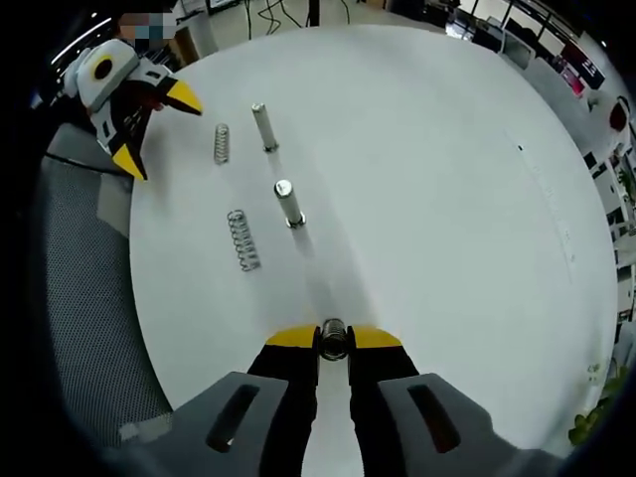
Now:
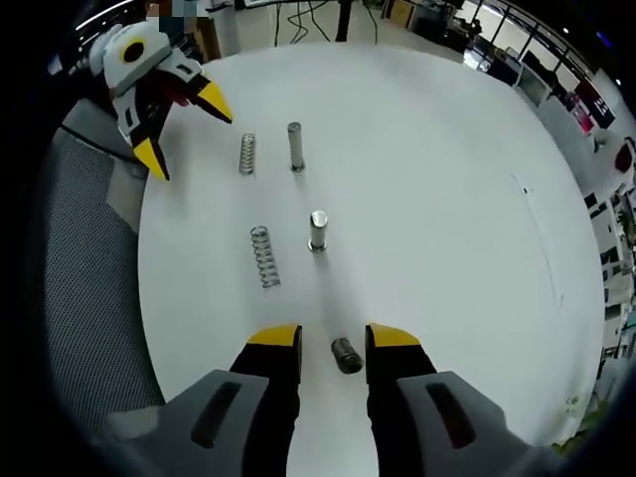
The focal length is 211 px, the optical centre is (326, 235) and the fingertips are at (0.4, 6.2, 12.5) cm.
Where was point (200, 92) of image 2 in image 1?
[168, 92]
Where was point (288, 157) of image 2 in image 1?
[260, 140]
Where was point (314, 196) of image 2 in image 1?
[289, 174]
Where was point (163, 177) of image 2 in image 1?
[142, 178]
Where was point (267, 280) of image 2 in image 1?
[246, 263]
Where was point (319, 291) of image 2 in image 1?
[302, 270]
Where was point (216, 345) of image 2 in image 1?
[206, 337]
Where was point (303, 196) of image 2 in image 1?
[277, 174]
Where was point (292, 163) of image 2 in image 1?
[265, 144]
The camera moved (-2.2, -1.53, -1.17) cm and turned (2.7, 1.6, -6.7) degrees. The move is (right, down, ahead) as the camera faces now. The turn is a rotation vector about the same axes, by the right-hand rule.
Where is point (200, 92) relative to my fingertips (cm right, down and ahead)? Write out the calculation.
In image 1: (168, 92)
Lens distortion: too large to triangulate
Estimated depth ~ 14.1 cm
Right of the camera ~ -12.1 cm
Down from the camera ~ -13.8 cm
Offset = (right, down, depth) - fingertips = (-12.1, -13.8, 14.1) - (0.4, 6.2, 12.5) = (-12.5, -20.0, 1.6) cm
Would closing now pinch that exact spot? no
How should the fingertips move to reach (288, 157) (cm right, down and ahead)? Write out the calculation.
In image 1: (260, 140)
Lens distortion: too large to triangulate
Estimated depth ~ 22.5 cm
Right of the camera ~ -4.2 cm
Down from the camera ~ -8.8 cm
Offset = (right, down, depth) - fingertips = (-4.2, -8.8, 22.5) - (0.4, 6.2, 12.5) = (-4.6, -15.0, 10.0) cm
Would closing now pinch that exact spot? no
